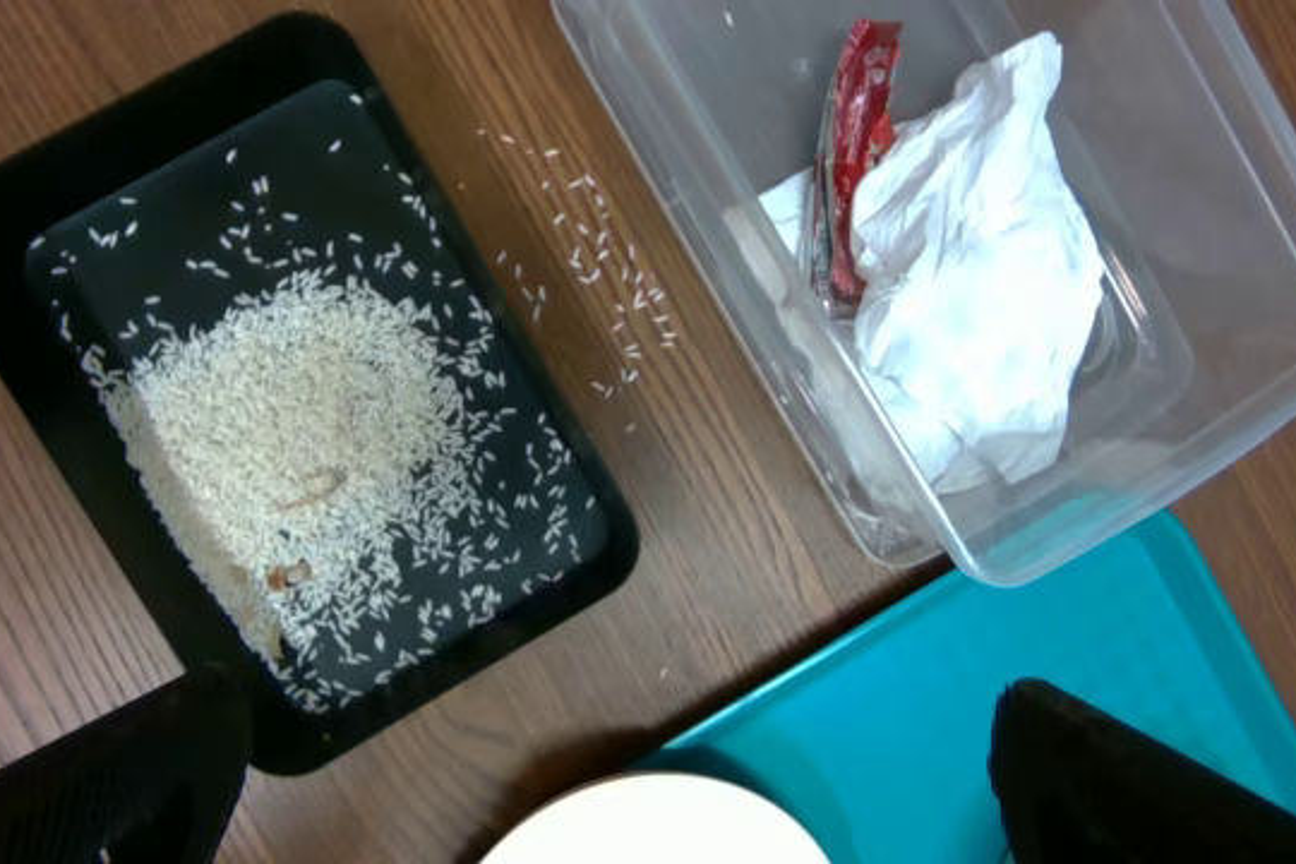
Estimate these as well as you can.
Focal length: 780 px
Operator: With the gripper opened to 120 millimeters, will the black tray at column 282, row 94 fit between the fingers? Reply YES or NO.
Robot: NO
